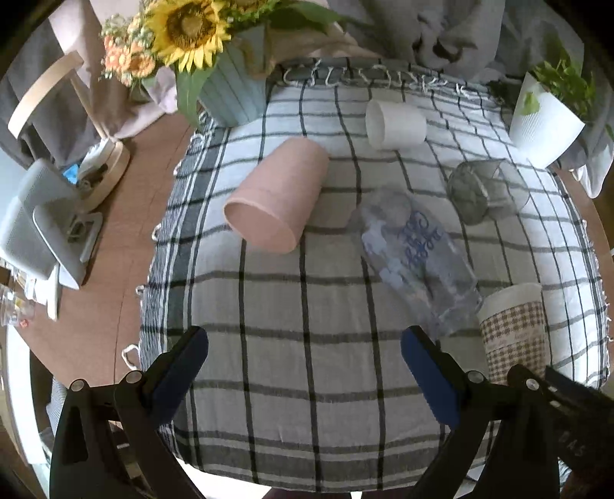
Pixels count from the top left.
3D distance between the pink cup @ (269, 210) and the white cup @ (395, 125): 18.1 centimeters.
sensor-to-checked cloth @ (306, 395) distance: 17.8 centimeters.
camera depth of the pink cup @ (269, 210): 16.9 centimeters.
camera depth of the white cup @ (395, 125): 22.2 centimeters.
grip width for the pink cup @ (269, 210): 6.4 centimeters.
